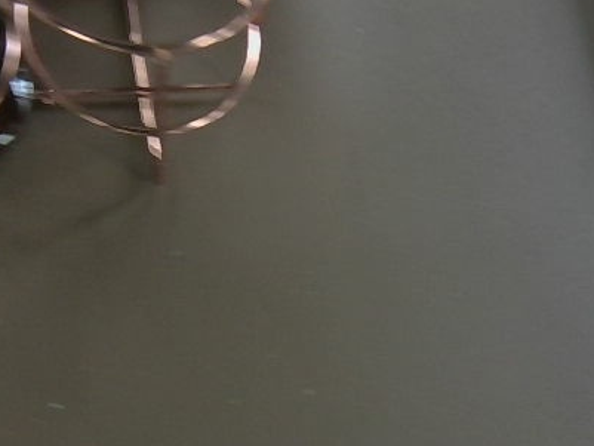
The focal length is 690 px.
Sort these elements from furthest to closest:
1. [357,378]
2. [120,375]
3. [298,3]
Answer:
[298,3] → [357,378] → [120,375]

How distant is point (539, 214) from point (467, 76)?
0.262ft

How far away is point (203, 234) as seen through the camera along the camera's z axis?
12.13 inches

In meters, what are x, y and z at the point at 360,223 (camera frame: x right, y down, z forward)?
(0.030, 0.000, 0.327)

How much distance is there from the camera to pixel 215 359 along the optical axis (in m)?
0.294

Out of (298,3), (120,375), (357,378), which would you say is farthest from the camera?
(298,3)

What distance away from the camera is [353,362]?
0.307 meters

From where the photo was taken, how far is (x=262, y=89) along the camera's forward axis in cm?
33.4

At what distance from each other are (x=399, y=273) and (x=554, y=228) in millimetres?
85

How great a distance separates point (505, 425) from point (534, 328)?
4.8cm

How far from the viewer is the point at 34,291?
285 mm

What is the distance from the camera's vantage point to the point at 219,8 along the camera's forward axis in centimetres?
34.4

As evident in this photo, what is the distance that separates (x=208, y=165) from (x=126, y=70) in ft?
0.195

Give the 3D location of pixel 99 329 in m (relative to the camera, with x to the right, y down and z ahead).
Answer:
(-0.083, 0.045, 0.287)

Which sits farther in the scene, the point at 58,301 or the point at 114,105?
the point at 114,105

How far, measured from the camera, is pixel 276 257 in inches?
12.32

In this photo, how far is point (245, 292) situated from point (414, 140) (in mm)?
115

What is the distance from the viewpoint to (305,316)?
1.011ft

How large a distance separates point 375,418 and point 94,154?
171mm

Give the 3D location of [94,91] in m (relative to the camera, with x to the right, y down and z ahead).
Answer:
(-0.092, -0.060, 0.312)

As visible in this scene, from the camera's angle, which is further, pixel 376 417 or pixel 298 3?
pixel 298 3

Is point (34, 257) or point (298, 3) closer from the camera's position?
point (34, 257)

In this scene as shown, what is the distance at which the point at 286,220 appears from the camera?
1.046 feet
